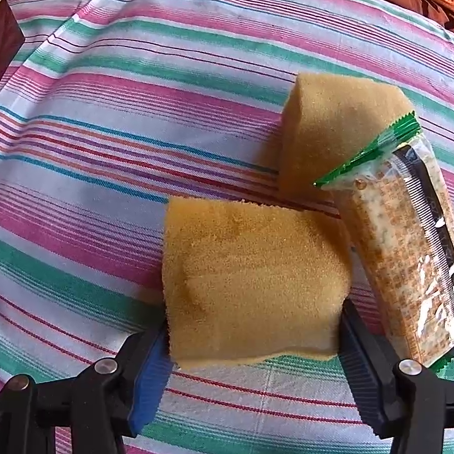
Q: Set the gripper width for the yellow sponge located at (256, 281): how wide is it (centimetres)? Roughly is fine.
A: 7 cm
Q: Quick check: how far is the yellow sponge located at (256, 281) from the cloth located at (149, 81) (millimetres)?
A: 139 mm
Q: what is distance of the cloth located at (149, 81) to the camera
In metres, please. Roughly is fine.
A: 0.17 m
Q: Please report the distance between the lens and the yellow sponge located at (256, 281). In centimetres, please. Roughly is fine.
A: 10 cm
